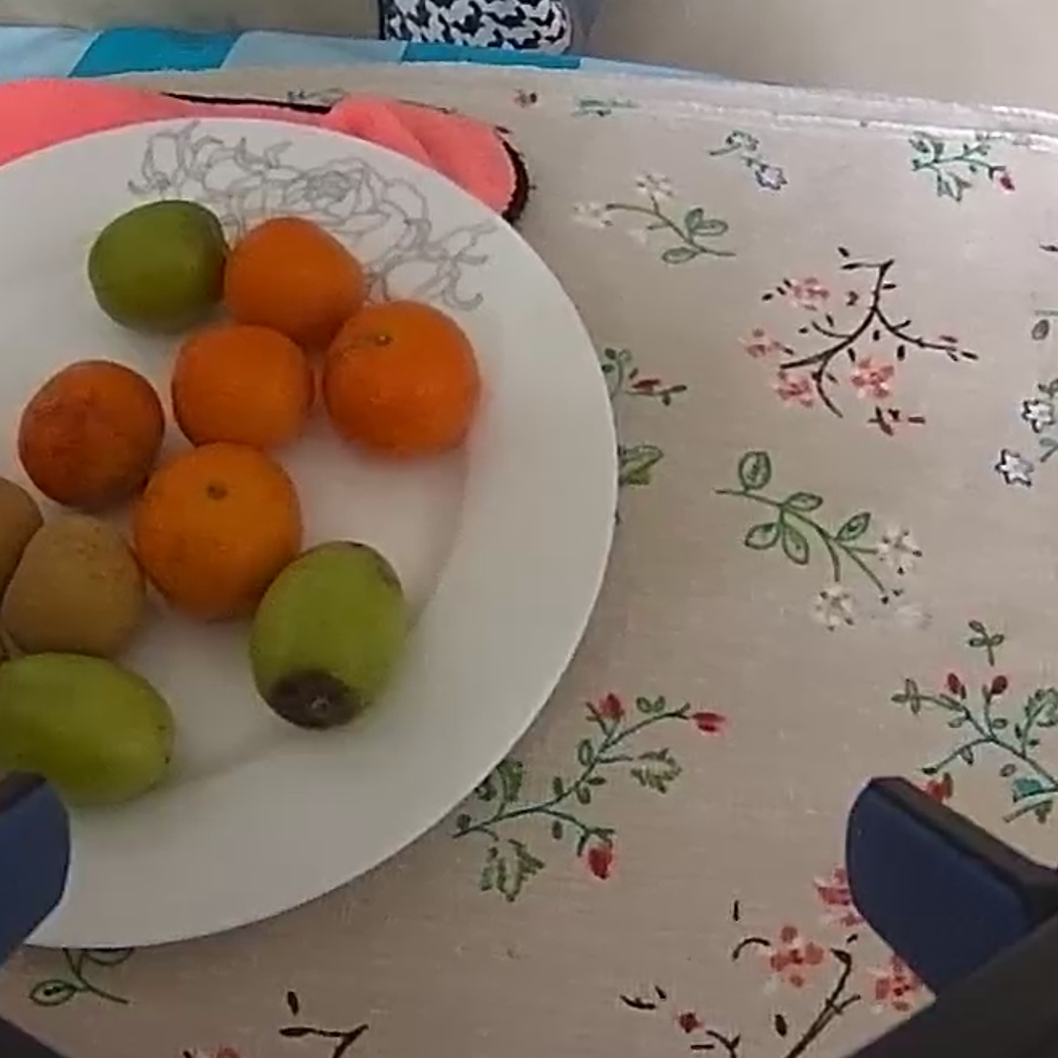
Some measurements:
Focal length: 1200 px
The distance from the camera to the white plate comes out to 23cm.
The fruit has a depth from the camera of 22cm.
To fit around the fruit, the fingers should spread 3cm.
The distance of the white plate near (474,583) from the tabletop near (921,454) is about 11cm.
